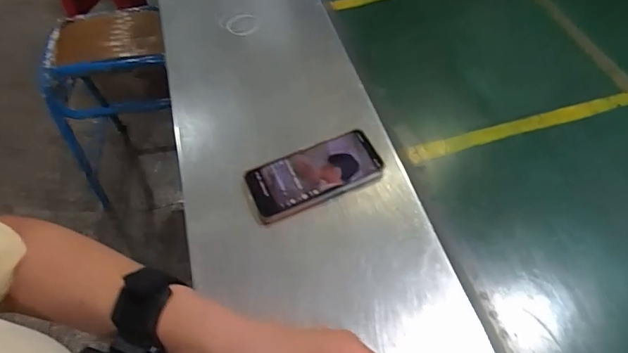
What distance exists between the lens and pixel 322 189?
517 millimetres

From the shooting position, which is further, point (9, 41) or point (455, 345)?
point (9, 41)

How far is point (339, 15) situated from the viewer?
0.782 m

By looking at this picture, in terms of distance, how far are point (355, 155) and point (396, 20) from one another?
368 millimetres

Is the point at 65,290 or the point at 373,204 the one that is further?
the point at 373,204

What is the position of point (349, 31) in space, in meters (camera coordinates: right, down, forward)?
(0.065, -0.267, 0.802)

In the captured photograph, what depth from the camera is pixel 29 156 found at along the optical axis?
5.060ft

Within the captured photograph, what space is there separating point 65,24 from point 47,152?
627mm

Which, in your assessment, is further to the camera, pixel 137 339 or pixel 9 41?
pixel 9 41

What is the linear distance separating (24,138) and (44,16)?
470mm

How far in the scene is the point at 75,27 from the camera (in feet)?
3.567

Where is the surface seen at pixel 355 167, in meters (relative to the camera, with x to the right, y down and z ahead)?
(0.051, -0.012, 0.540)

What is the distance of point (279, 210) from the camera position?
508 millimetres

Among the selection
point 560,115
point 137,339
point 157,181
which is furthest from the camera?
point 157,181

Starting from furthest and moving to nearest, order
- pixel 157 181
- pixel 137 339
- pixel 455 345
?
pixel 157 181
pixel 455 345
pixel 137 339

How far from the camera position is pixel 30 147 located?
5.089 feet

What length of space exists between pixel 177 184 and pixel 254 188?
89.0cm

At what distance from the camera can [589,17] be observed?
0.883m

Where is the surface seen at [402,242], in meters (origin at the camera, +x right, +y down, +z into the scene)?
(0.097, 0.073, 0.481)

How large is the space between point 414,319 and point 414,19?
1.810ft

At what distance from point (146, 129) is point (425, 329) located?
4.031 feet

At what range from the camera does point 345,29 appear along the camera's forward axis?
0.799 meters

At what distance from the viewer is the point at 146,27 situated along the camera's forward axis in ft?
3.506
